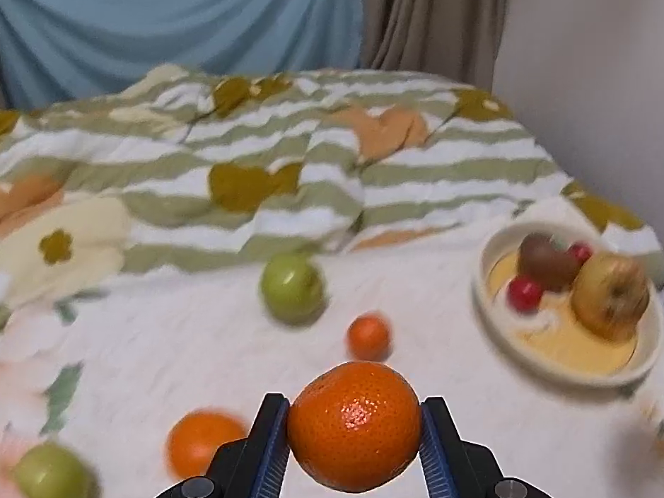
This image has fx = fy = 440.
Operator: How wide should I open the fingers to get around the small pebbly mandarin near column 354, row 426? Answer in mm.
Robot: about 35 mm
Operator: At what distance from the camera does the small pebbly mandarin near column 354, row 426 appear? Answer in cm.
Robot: about 9.9 cm
